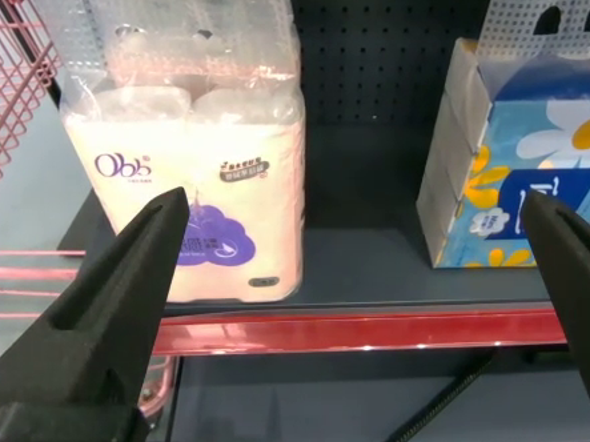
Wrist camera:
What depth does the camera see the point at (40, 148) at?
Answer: 51.8 in
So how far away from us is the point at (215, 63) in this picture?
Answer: 10.9 in
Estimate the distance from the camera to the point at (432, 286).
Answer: 15.7 in
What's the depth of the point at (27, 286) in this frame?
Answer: 39.6 in
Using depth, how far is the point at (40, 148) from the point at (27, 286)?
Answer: 19.6 in
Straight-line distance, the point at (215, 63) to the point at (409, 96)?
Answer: 12.8 in
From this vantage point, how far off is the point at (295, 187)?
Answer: 12.3 in
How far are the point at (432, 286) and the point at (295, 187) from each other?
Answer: 6.9 in
